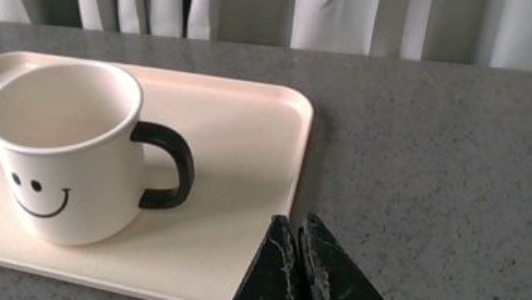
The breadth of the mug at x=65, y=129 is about 9 cm.
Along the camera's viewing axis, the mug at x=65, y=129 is 41 cm out.
